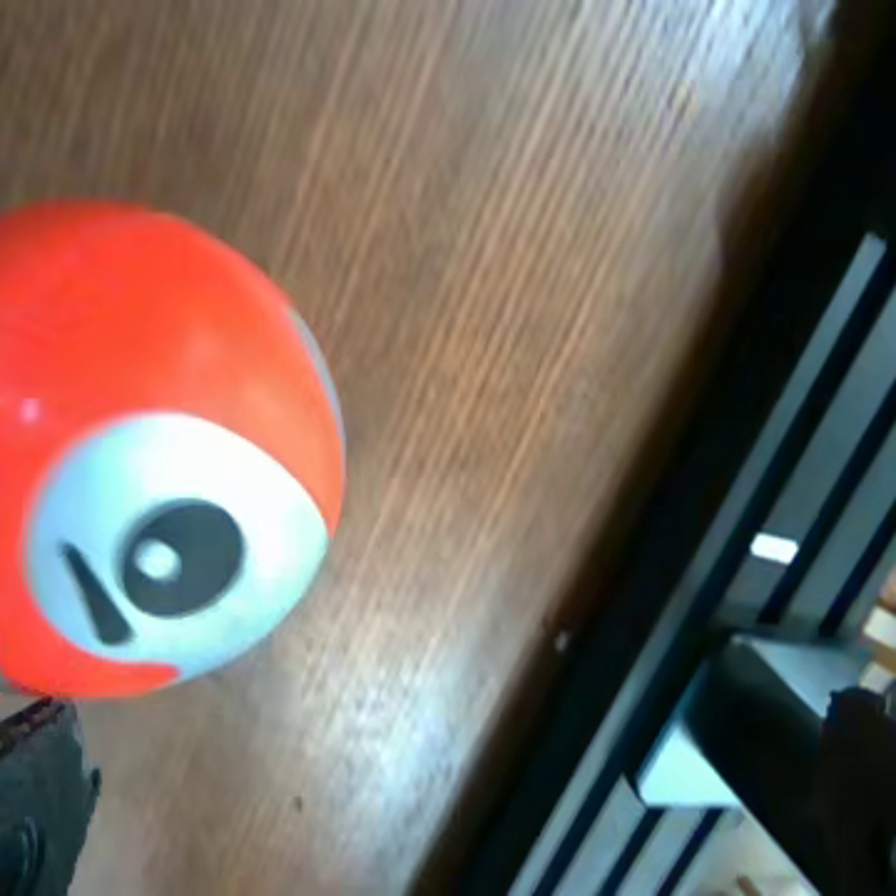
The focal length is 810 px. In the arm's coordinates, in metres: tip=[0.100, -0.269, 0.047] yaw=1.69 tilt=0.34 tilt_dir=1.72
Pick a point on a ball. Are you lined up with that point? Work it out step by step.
Ball: at (70, 446)
Spot straight below the gripper: (350, 500)
Gap right in the image: about -0.036 m
Gap up in the image: about 0.040 m
Image right, in the arm's axes = (cos(yaw), sin(yaw)) = (cos(1.69), sin(1.69)) = (-0.119, 0.993)
Image up, in the arm's axes = (-sin(yaw), cos(yaw)) = (-0.993, -0.119)
Move = gap right * image right + gap up * image up = -0.036 * (-0.119, 0.993) + 0.040 * (-0.993, -0.119) = (-0.035, -0.041) m
Target = tip + move = (0.100, -0.269) + (-0.035, -0.041) = (0.065, -0.310) m
Length of the move = sqrt((-0.035)^2 + (-0.041)^2) = 0.054 m
Lined up (within 0.02 m)? 0.054 >= 0.02, so no
